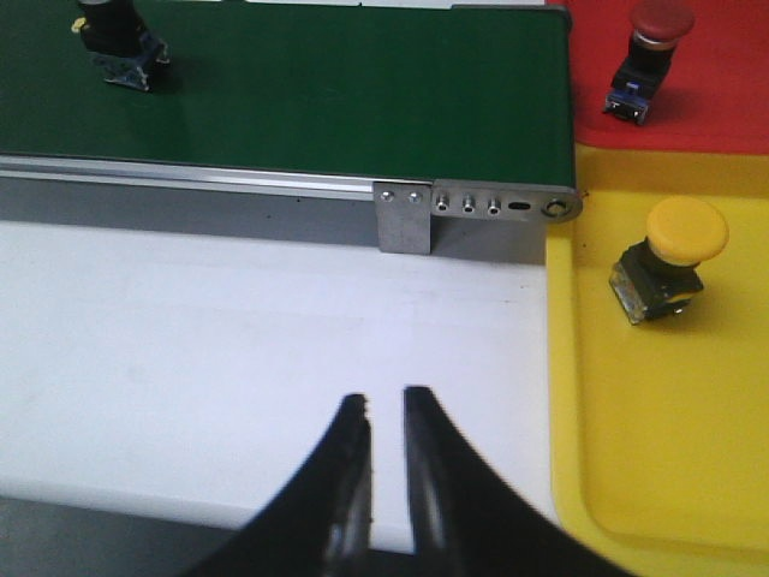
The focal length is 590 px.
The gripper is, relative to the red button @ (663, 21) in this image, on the left.
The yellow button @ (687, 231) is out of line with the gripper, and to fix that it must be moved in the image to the left.
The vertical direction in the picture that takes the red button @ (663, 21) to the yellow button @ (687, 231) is down.
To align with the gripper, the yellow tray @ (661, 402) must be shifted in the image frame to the left.
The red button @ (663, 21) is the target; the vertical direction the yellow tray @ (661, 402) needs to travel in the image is up.
